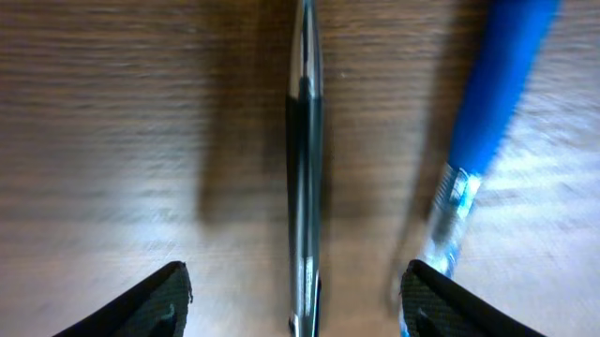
The Euclidean distance from the gripper fingertips to the dark pen near [305, 90] is 2 inches.
